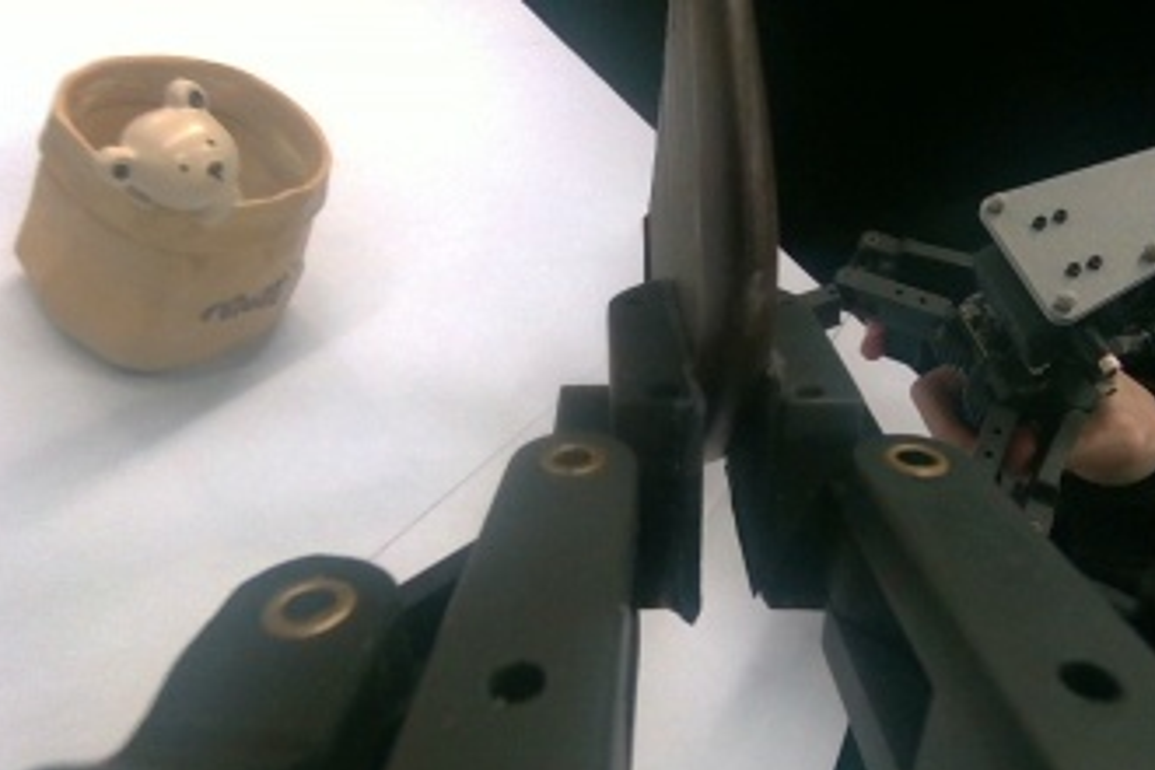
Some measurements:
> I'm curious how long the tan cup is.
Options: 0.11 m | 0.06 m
0.11 m
